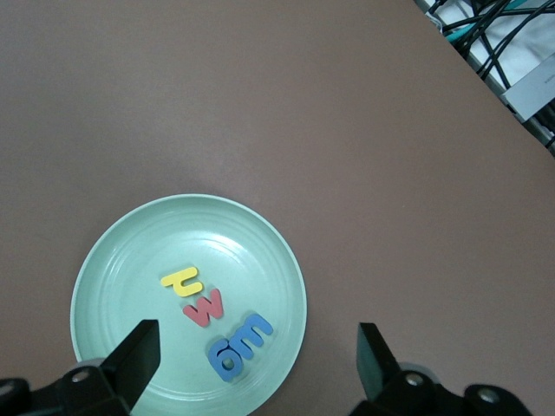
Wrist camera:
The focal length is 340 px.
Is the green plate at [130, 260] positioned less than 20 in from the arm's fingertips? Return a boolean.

true

